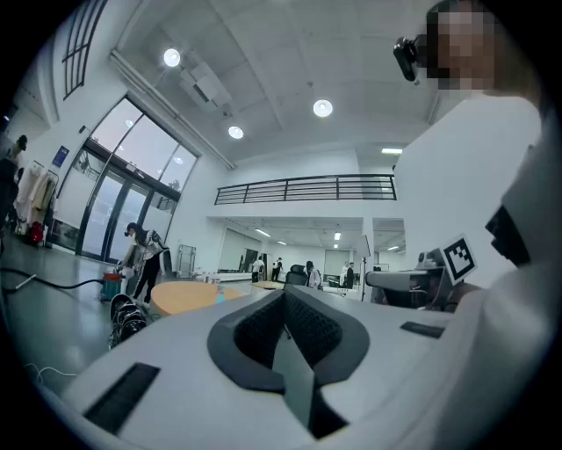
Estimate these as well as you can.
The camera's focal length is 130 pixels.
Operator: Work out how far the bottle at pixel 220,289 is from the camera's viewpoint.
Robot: The bottle at pixel 220,289 lies at roughly 85.6 centimeters from the camera.
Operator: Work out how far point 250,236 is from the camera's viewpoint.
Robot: Point 250,236 lies at roughly 760.0 centimeters from the camera.
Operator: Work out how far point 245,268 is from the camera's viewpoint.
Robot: Point 245,268 lies at roughly 719.9 centimeters from the camera.
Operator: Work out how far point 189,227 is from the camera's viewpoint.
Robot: Point 189,227 lies at roughly 405.0 centimeters from the camera.
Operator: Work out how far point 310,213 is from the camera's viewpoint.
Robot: Point 310,213 lies at roughly 324.4 centimeters from the camera.
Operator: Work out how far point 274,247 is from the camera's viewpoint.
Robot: Point 274,247 lies at roughly 781.0 centimeters from the camera.
